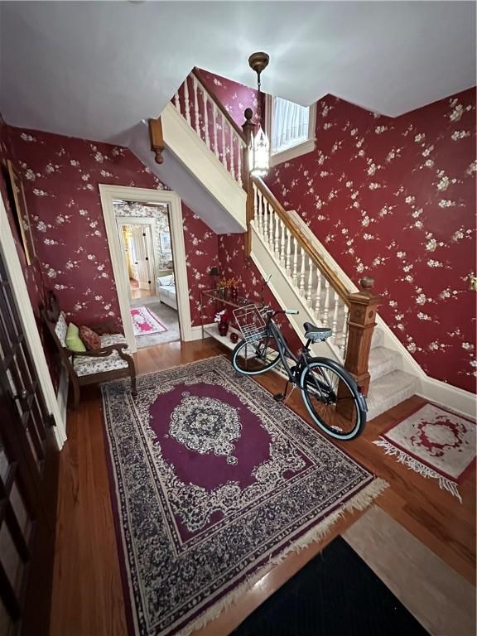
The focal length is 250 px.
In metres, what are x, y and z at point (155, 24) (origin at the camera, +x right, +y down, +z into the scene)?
(-0.41, -1.46, 1.25)

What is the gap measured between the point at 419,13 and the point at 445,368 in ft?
7.78

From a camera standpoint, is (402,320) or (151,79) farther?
(402,320)

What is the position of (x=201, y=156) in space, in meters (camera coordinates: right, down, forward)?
(-0.39, -1.73, 2.69)

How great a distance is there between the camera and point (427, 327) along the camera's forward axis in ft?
7.51

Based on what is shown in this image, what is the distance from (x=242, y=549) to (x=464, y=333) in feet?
7.48

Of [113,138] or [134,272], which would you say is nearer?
[113,138]

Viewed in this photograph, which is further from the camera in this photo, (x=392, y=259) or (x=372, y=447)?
(x=392, y=259)

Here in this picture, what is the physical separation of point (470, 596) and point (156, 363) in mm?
3018

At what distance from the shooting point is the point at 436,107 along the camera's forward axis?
1.97m

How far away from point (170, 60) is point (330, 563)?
286 centimetres

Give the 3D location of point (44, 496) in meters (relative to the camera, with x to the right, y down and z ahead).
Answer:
(-1.01, 0.93, 1.31)

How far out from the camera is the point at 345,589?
1094 mm

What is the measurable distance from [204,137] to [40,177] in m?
1.88

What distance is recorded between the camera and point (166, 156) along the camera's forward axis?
269cm

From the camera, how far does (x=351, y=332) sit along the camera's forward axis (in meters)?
1.95

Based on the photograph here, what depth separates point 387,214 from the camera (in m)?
2.38

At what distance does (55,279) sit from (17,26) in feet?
7.29

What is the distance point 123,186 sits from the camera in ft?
10.2

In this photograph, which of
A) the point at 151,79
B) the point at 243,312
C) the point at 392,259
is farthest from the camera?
the point at 243,312

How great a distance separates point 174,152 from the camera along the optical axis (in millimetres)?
2504

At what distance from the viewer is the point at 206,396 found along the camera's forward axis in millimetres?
2469

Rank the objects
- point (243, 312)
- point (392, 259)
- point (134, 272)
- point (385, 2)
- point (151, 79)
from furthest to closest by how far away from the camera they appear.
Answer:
point (134, 272) → point (243, 312) → point (392, 259) → point (151, 79) → point (385, 2)
